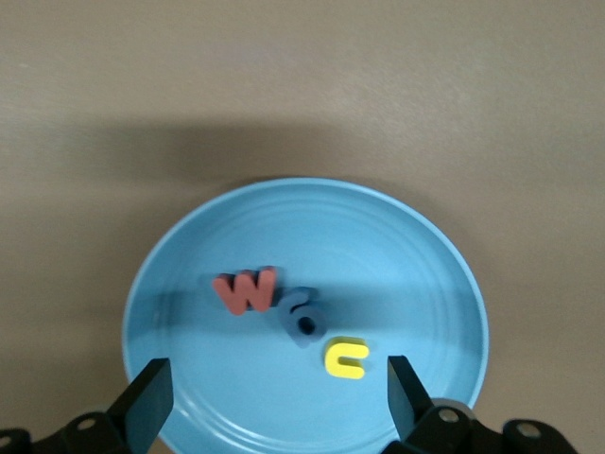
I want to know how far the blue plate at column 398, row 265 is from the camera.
~0.204 metres
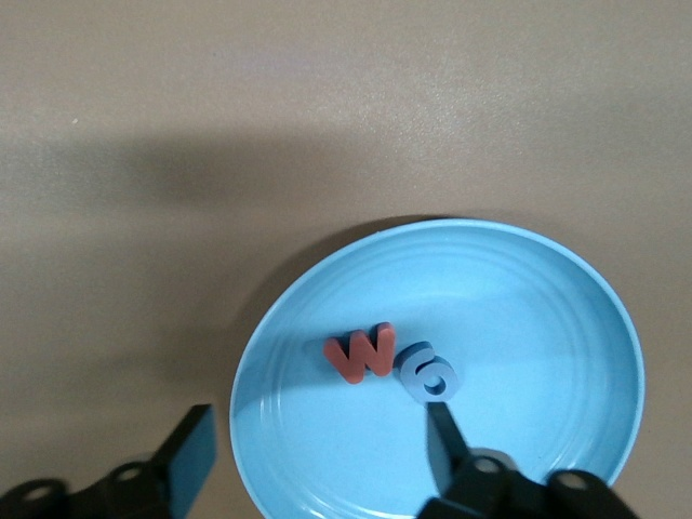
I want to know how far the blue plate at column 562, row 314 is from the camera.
~0.205 metres
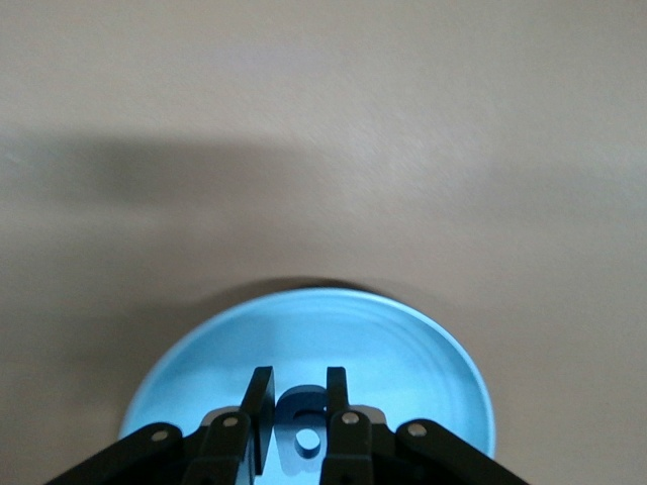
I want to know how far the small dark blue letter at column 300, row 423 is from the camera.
~0.141 metres
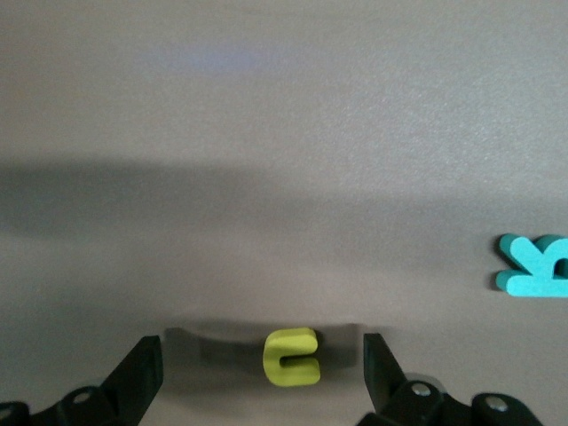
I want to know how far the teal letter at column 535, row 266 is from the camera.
~0.141 metres
